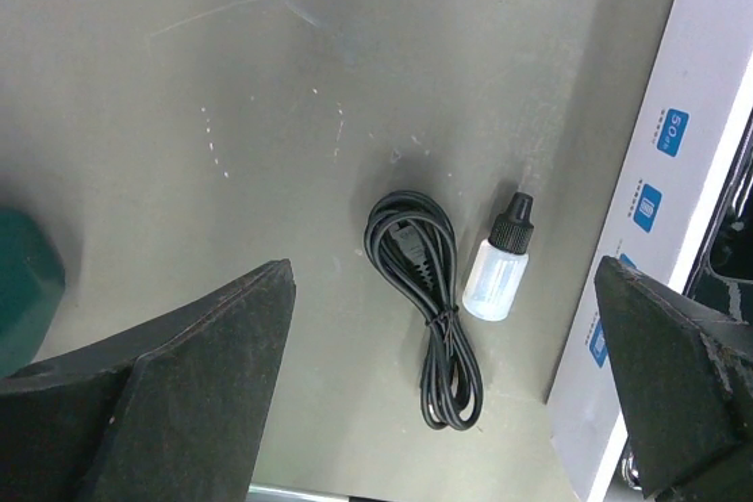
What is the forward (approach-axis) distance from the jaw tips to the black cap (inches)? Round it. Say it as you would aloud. two inches
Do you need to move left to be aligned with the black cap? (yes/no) no
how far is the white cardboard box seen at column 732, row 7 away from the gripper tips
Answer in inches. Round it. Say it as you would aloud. five inches
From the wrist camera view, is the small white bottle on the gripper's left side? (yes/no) no
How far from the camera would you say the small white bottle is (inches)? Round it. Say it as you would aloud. eight inches
